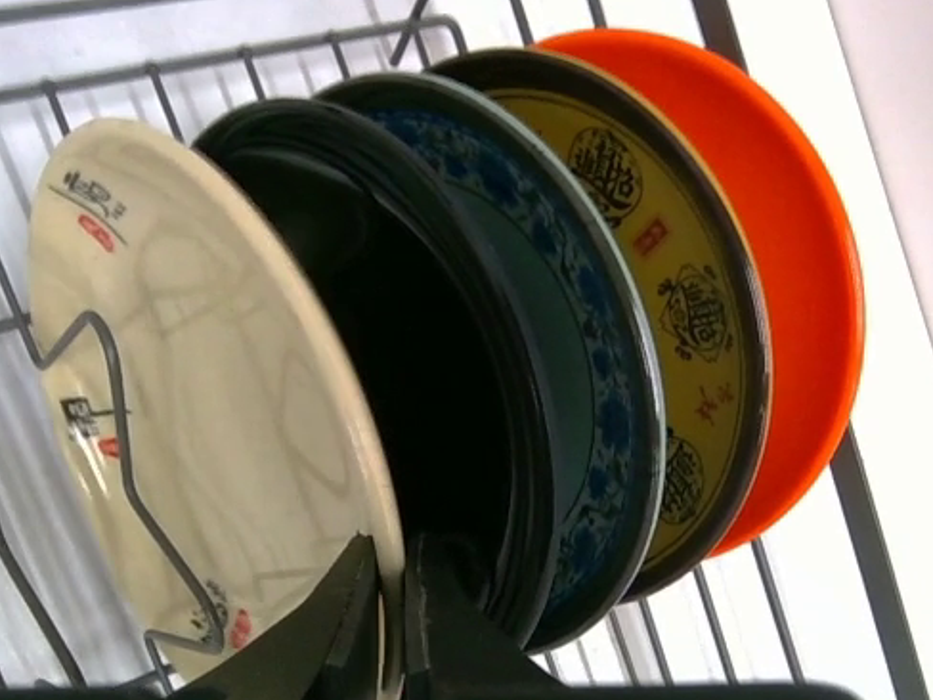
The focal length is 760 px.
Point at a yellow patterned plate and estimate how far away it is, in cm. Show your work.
Location: (664, 209)
Edges: (553, 56), (727, 528)
Apparent size = sqrt((727 - 553)^2 + (528 - 56)^2) = 503 px
True size: about 11.2 cm
Depth = focal length * true size / apparent size = 760 * 11.2 / 503 = 16.9 cm
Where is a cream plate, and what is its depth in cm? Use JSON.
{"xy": [260, 473], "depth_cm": 16.1}
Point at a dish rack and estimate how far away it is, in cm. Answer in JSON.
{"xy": [410, 39], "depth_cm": 27.9}
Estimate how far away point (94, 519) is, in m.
0.231
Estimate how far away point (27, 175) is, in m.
0.233
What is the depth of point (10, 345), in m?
0.230
